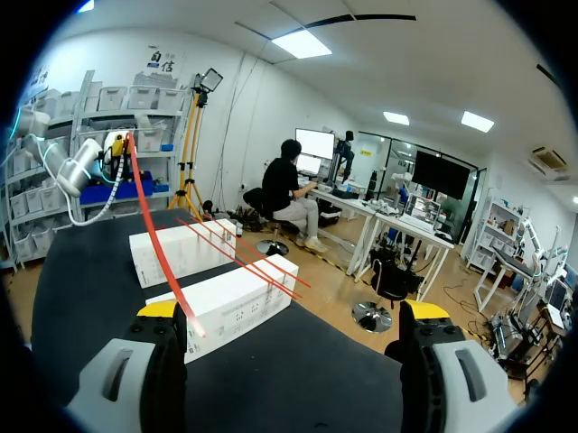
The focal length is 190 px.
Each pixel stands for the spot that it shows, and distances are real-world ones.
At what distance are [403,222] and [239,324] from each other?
166.1 centimetres

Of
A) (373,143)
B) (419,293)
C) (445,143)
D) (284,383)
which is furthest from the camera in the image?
(373,143)

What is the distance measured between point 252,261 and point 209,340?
1688 mm

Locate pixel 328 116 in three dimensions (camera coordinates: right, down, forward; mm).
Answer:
(853, -2566, 4162)

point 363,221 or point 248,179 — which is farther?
point 363,221

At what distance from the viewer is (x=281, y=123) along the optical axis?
316.2cm

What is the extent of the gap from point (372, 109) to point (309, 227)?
3.549 meters

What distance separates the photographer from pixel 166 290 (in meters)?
0.343

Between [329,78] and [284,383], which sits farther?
[329,78]

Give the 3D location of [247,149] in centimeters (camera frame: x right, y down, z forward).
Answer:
(-74.5, -113.6, 282.7)

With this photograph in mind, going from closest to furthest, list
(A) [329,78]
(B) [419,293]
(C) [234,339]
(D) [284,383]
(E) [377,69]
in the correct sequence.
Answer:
(D) [284,383] → (C) [234,339] → (B) [419,293] → (E) [377,69] → (A) [329,78]

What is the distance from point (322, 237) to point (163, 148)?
242.8cm

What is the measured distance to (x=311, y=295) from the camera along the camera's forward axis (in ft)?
5.169

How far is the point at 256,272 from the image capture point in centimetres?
32.0

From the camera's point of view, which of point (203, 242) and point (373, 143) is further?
point (373, 143)

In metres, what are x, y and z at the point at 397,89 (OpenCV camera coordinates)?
(1.708, -2.149, 2.227)

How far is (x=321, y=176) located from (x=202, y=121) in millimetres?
1965

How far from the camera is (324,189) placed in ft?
6.613

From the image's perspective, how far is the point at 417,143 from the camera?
4498 millimetres

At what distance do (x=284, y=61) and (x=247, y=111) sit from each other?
3.564 ft

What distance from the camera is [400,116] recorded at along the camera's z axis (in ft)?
11.063

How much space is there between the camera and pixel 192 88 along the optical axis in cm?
131.3

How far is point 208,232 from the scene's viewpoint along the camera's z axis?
42.7cm
